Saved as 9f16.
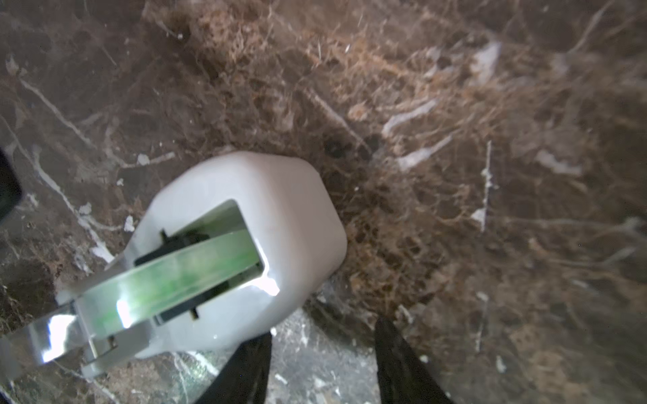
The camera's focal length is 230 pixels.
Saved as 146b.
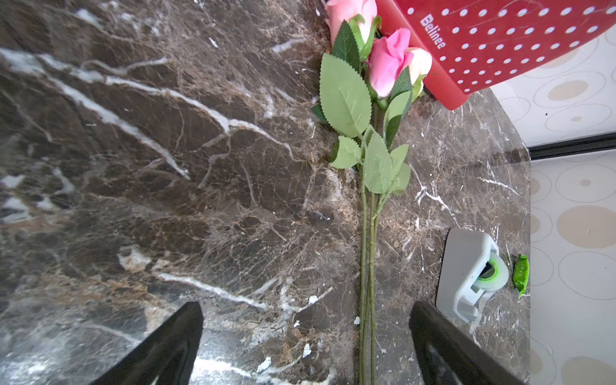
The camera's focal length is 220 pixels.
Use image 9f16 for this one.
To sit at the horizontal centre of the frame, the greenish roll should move right.
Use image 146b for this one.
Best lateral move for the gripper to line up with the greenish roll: right.
